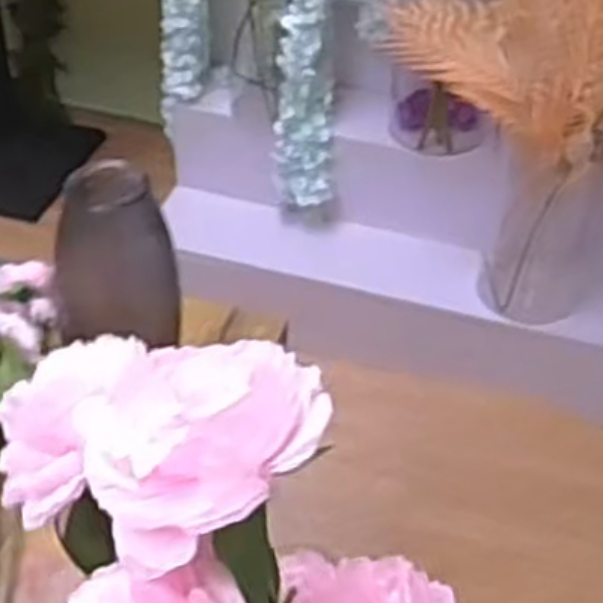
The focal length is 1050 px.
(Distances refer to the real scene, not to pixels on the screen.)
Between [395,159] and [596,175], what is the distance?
389mm

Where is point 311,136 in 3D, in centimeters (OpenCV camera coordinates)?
(1.8, -30.3, 189.4)

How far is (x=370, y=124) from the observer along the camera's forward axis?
1.922m

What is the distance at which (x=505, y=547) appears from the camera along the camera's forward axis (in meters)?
1.760

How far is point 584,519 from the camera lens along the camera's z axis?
5.898 ft

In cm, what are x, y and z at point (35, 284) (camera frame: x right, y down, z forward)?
(-26.9, -1.9, 106.6)

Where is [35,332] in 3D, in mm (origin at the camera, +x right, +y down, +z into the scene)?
(-249, 27, 993)

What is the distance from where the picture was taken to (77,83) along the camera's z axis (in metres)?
2.491

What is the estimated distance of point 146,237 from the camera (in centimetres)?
93.3

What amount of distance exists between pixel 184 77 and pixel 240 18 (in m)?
0.166

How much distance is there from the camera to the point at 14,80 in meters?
2.456

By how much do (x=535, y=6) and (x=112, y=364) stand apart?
1391 millimetres

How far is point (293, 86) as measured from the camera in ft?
6.014

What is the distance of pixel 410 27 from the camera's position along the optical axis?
165.1 centimetres

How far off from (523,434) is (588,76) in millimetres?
633

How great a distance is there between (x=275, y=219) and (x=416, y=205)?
0.927 feet

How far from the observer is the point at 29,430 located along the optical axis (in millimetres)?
360

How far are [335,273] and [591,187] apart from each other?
534mm
